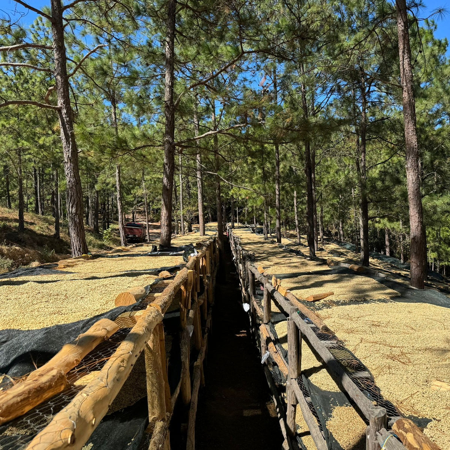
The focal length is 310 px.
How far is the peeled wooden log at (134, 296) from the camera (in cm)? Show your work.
Edge pixels: (114, 303), (149, 287)
Actual size ≈ 32.5 cm
Size in the image = √((149 − 114)² + (303 − 287)²) = 38 px
Distance = focal length × actual size / size in the image = 310 × 32.5 / 38 = 265.1 cm
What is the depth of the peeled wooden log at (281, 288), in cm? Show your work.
Edge pixels: (276, 285), (286, 294)
Actual size ≈ 16.3 cm
Size in the image = √((286 − 276)² + (294 − 285)²) = 13 px
Distance = focal length × actual size / size in the image = 310 × 16.3 / 13 = 388.7 cm
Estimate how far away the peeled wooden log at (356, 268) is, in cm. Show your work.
Edge pixels: (348, 266), (364, 270)
Actual size ≈ 34.0 cm
Size in the image = √((364 − 348)² + (270 − 266)²) = 16 px
Distance = focal length × actual size / size in the image = 310 × 34.0 / 16 = 658.8 cm
